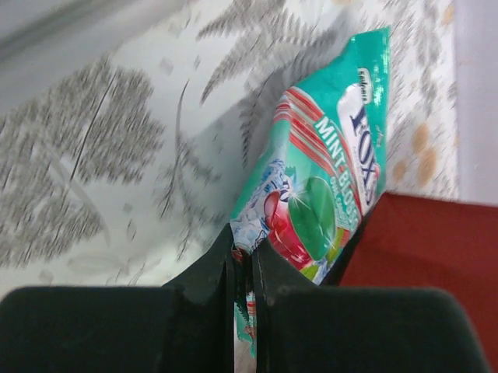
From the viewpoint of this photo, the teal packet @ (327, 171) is 16.8 centimetres away.
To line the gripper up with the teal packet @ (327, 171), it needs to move 4.6 centimetres right.
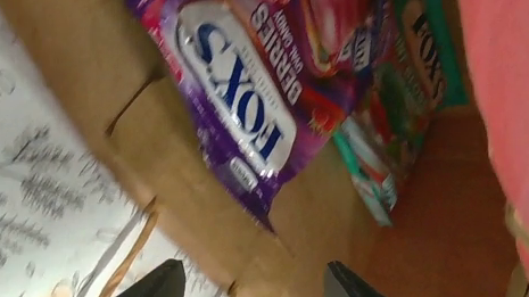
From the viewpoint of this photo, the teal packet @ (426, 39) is 34.1 centimetres away.
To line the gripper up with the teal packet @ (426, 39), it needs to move 13.1 centimetres right.
